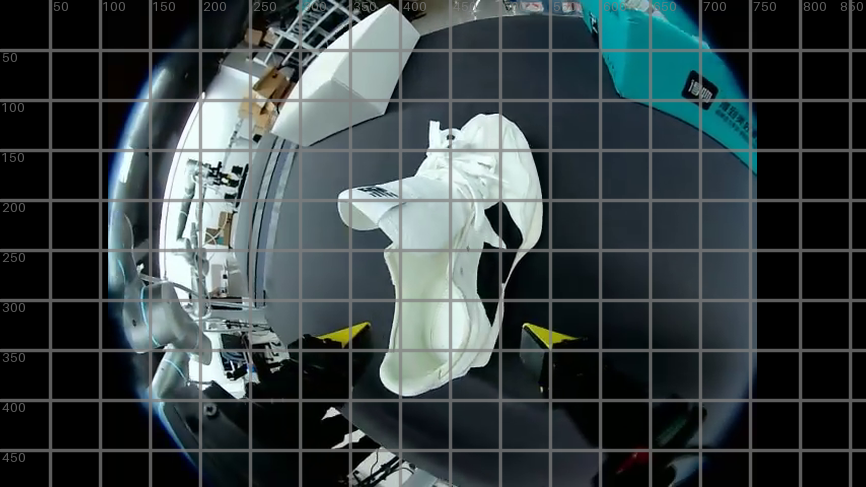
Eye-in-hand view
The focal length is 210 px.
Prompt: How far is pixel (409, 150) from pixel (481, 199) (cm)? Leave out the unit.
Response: 21.4

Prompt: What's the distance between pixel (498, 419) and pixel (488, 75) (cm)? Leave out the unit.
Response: 50.2

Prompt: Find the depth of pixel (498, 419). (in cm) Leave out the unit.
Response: 20.8

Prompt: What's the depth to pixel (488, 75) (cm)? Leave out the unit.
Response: 25.1

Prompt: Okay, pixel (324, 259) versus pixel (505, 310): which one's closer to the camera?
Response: pixel (505, 310)

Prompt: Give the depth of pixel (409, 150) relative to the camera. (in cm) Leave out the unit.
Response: 30.4

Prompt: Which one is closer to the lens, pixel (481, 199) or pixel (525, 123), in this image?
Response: pixel (481, 199)

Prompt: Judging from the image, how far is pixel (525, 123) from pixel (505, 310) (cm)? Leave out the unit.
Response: 23.2

